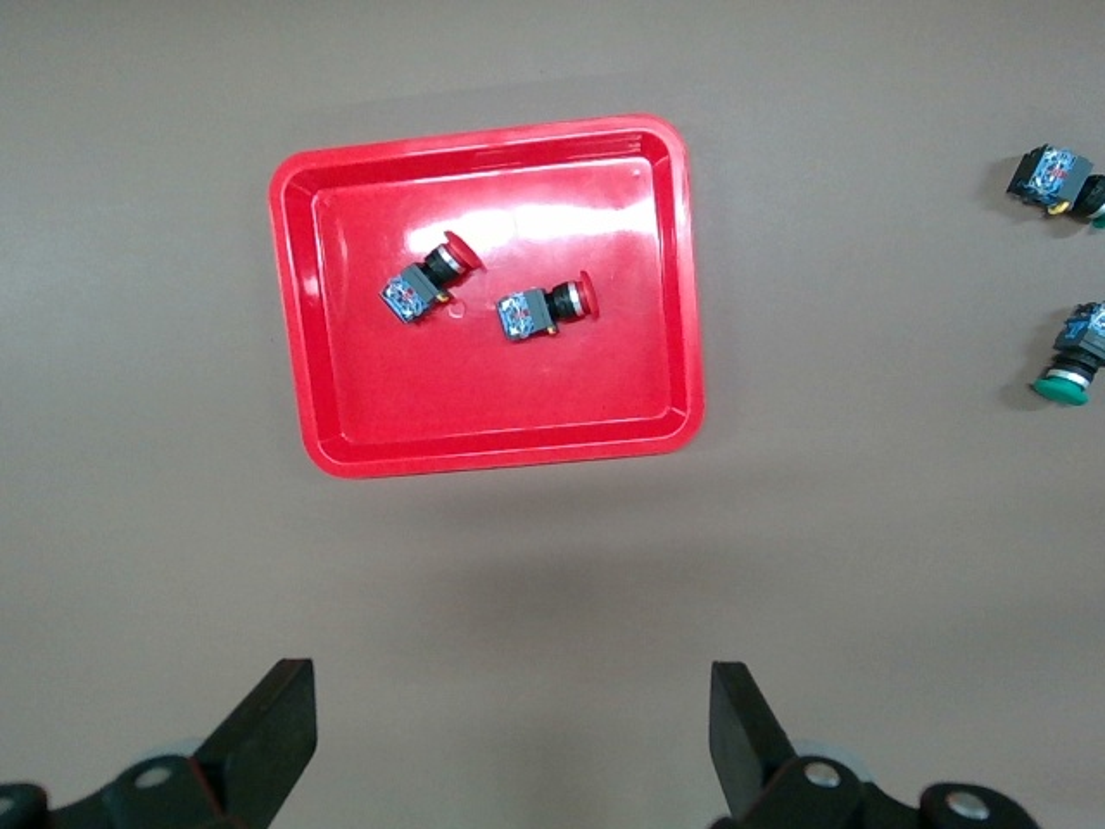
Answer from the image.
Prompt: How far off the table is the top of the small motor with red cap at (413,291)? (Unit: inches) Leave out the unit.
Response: 1.2

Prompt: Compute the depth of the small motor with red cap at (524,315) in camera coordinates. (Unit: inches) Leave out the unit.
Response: 20.9

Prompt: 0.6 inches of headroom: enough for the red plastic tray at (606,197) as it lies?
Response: No.

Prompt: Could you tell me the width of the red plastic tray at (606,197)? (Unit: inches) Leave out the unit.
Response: 12.9

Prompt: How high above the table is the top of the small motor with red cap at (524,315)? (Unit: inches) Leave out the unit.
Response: 1.2

